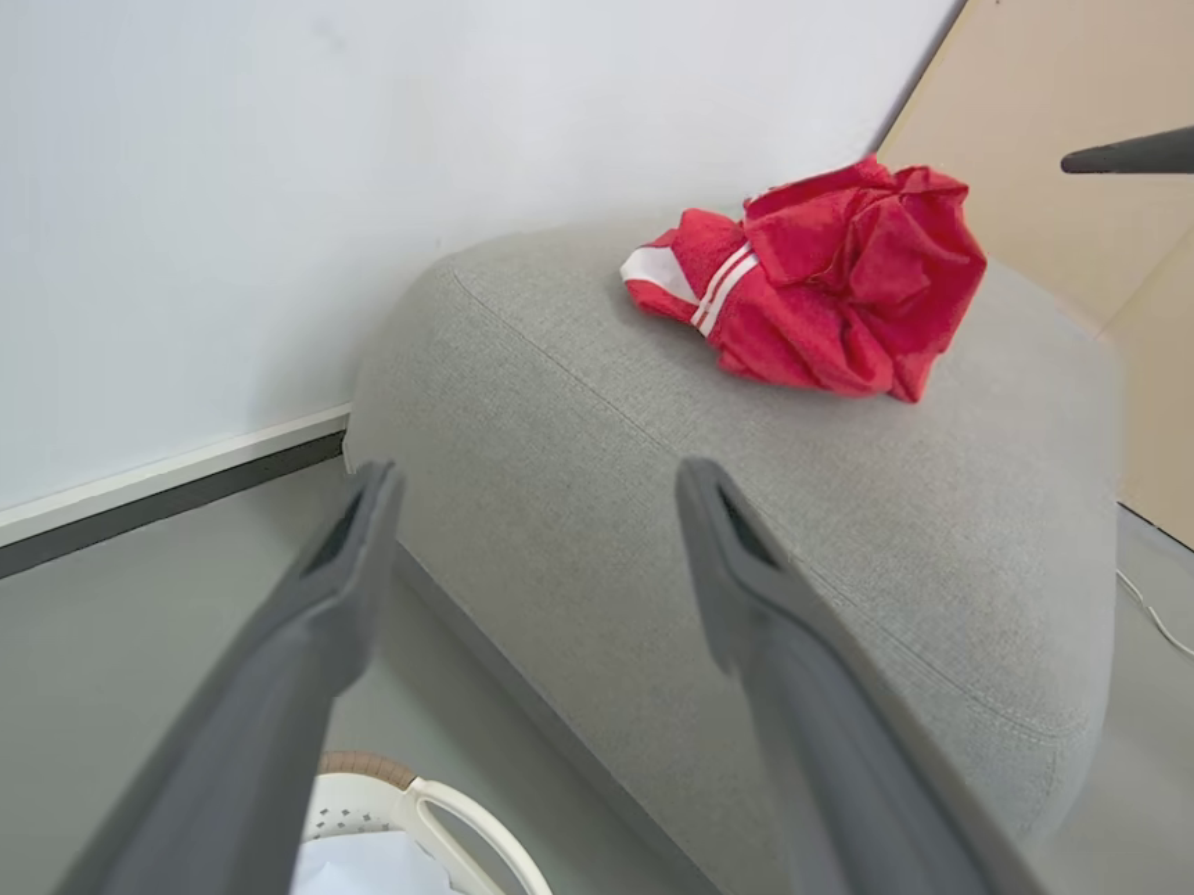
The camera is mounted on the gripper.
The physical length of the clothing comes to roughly 8.4 inches.
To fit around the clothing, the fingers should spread 5.4 inches.
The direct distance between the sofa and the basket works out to 12.3 inches.
